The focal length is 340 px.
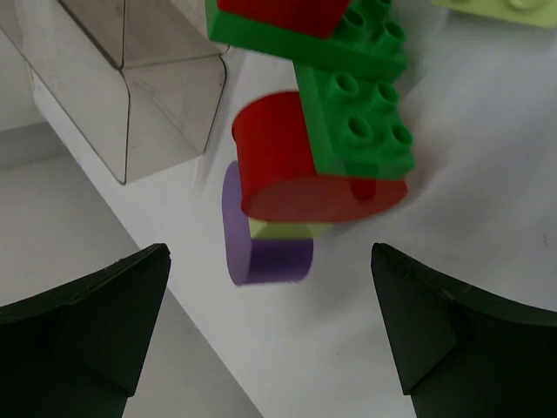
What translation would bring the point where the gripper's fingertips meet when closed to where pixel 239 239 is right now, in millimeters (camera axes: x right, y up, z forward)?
(-13, 4, 9)

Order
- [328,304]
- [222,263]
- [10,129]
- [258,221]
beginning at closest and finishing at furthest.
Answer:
[258,221], [328,304], [222,263], [10,129]

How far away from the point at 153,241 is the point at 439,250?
0.317 meters

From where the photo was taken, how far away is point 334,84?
0.306 feet

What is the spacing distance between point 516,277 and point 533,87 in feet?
0.224

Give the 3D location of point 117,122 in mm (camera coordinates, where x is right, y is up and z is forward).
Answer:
(-86, 48, 177)

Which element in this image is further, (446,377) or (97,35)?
(97,35)

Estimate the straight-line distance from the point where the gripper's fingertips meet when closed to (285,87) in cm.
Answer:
8.0

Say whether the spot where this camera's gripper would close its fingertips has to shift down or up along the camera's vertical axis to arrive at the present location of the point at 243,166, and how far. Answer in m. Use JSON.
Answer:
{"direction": "up", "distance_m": 0.032}

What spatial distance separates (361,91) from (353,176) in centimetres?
2.5

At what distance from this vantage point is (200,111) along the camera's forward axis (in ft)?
0.657

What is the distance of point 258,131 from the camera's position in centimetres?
10.7

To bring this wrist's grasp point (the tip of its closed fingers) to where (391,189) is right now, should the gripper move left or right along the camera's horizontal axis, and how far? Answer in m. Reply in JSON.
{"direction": "right", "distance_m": 0.043}

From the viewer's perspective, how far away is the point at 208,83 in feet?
0.616

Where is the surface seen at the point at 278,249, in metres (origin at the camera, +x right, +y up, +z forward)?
(-0.001, -0.016, 0.149)

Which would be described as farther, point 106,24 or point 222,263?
point 222,263

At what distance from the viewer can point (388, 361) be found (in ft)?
0.639

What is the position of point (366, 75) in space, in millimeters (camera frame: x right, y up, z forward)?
(26, 42, 103)

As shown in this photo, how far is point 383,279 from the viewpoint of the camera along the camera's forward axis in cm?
13.4

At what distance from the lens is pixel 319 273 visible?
8.07 inches

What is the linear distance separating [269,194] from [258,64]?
0.096m

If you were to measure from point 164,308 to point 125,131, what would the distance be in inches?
14.79

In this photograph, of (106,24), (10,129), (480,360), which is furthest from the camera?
(10,129)

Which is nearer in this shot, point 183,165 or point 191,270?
point 183,165

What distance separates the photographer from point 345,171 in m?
0.094

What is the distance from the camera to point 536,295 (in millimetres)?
125

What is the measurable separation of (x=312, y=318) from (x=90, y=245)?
0.414 m
